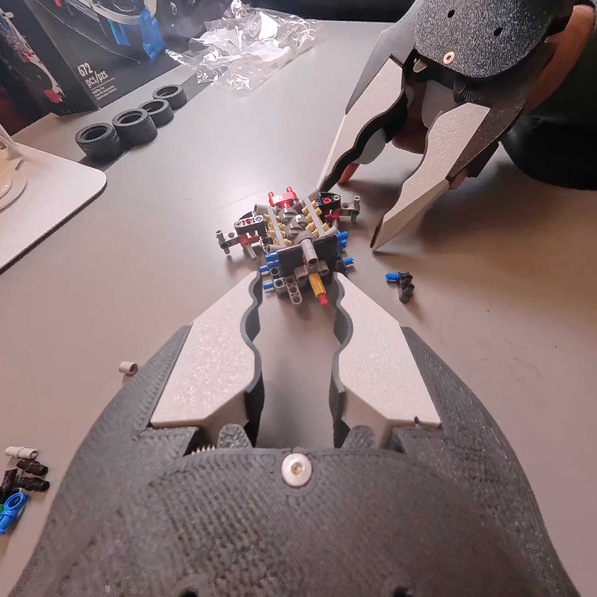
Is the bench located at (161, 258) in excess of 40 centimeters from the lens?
no
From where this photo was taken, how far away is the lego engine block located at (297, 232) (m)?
0.175 meters
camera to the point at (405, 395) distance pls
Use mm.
69 millimeters
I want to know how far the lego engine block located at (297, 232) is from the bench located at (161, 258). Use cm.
12.4 centimeters
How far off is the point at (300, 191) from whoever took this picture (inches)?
9.7 inches
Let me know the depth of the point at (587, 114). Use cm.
19.4 centimeters
